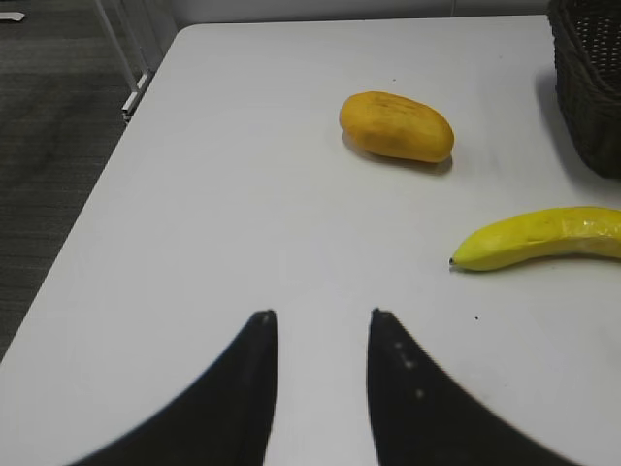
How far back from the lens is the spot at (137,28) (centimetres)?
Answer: about 69.1 centimetres
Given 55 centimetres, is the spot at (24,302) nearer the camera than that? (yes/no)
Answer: no
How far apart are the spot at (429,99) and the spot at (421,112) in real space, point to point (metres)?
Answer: about 0.096 metres
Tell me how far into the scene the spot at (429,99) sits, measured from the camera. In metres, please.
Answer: about 0.513 metres
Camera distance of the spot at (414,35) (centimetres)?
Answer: about 59.1 centimetres
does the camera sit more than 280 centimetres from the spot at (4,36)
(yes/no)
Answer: no
